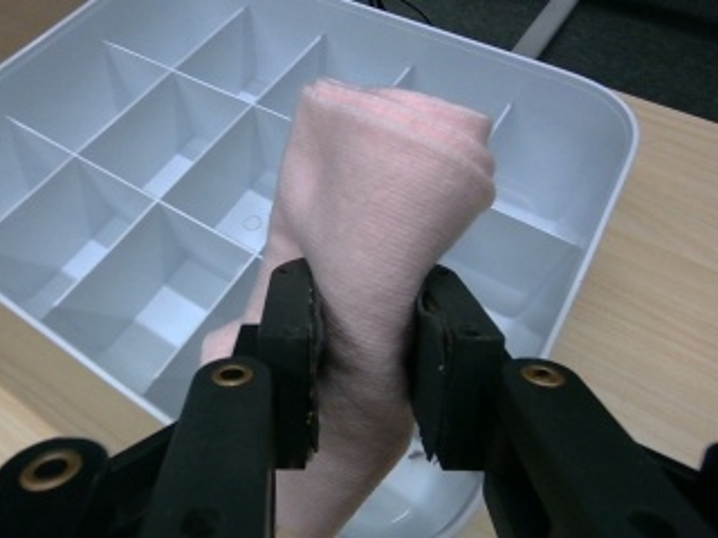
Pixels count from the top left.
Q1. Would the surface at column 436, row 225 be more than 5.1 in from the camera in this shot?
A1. no

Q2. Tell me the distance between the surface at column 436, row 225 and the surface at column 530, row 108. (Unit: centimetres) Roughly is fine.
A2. approx. 22 cm

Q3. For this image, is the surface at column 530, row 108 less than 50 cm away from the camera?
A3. yes

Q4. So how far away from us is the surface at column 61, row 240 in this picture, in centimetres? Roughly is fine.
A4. approx. 27 cm

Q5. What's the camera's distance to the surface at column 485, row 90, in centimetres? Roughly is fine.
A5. approx. 28 cm

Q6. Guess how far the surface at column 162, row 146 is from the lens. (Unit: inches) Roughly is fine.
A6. approx. 12 in

